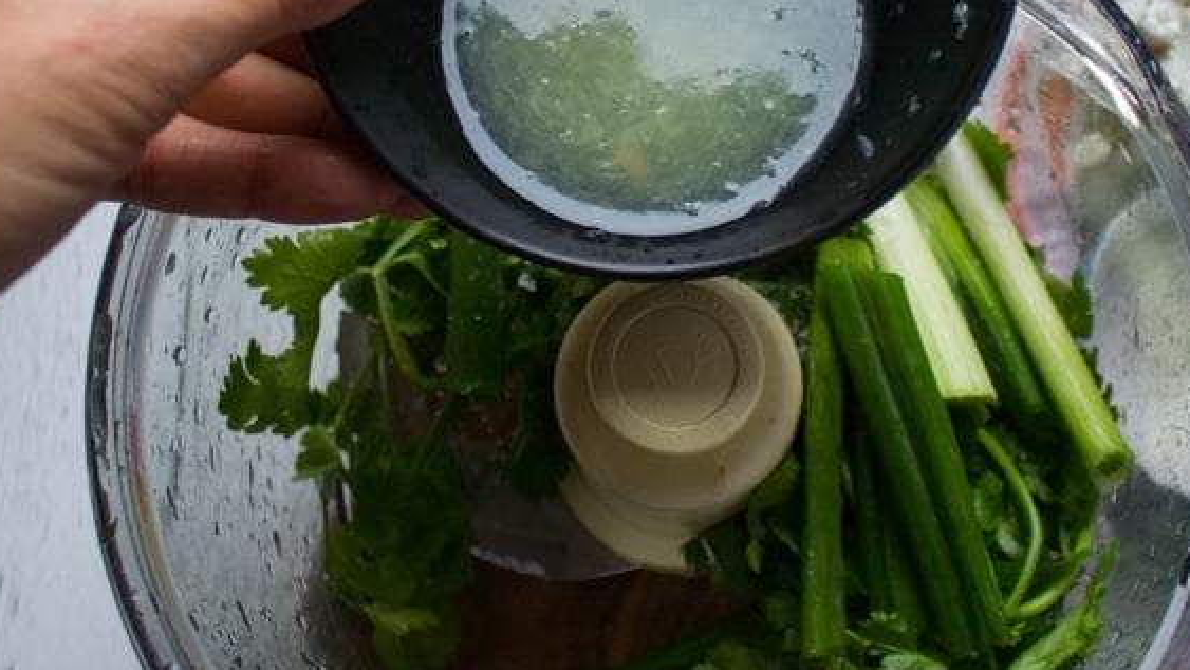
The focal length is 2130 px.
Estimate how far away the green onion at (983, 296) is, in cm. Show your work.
Edges: (918, 181), (1041, 439)
Real size ≈ 5.6 cm
Apparent size = sqrt((1041 - 918)^2 + (439 - 181)^2) = 286 px
Distance = focal length * real size / apparent size = 2130 * 5.6 / 286 = 41.7 cm
